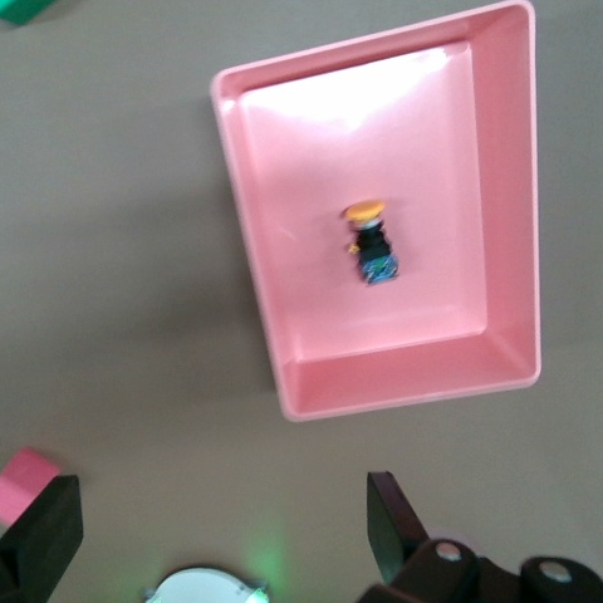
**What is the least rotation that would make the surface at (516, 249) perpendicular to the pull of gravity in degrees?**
81°

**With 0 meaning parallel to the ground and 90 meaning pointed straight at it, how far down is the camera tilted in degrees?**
70°

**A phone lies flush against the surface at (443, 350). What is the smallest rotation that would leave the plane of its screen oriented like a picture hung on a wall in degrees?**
8°

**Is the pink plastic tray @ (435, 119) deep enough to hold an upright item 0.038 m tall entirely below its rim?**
yes

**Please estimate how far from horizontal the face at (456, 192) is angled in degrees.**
1°

